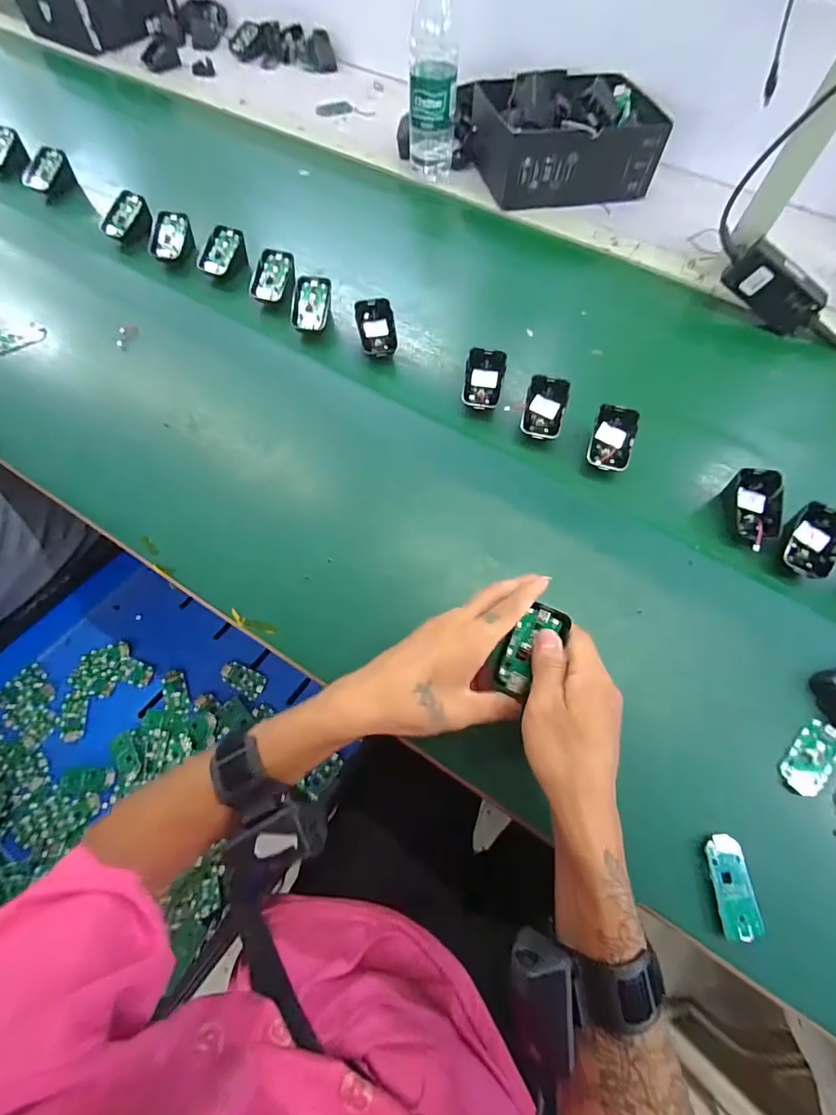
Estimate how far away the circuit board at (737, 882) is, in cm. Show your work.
Endpoints: (716, 833), (747, 943)
Real size ≈ 8.5 cm
Size in pixels = √((747 - 716)² + (943 - 833)²) = 114 px
Focal length ≈ 450 px
Depth = focal length · real size / size in pixels = 450 · 8.5 / 114 = 33.6 cm
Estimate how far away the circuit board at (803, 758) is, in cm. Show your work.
Endpoints: (832, 726), (791, 792)
Real size ≈ 6.3 cm
Size in pixels = √((832 - 791)² + (792 - 726)²) = 78 px
Depth = focal length · real size / size in pixels = 450 · 6.3 / 78 = 36.3 cm
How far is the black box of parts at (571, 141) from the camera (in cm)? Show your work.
Endpoints: (469, 141), (668, 141)
Real size ≈ 30.0 cm
Size in pixels = 668 - 469 = 199 px
Depth = focal length · real size / size in pixels = 450 · 30.0 / 199 = 67.8 cm
